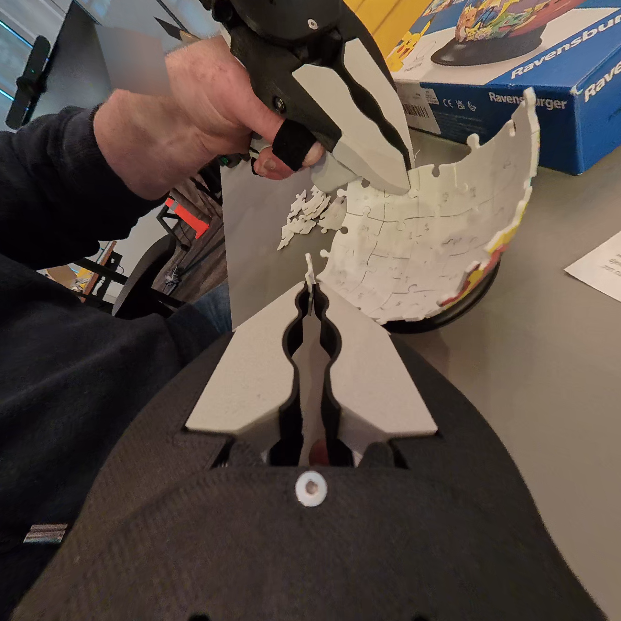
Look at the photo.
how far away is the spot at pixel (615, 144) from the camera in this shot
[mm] Estimated at 122 mm.
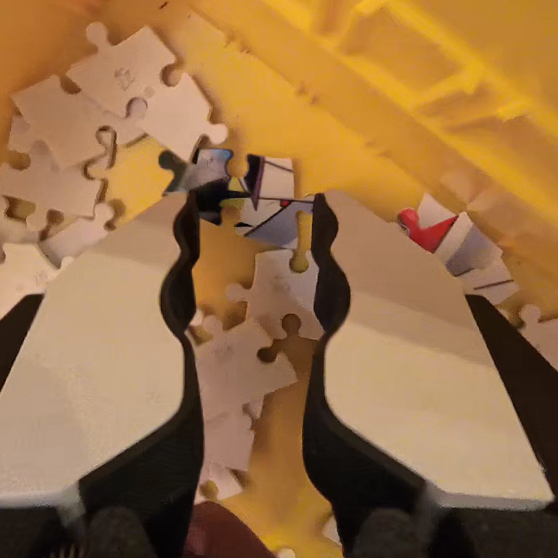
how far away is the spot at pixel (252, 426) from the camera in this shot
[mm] Estimated at 162 mm.
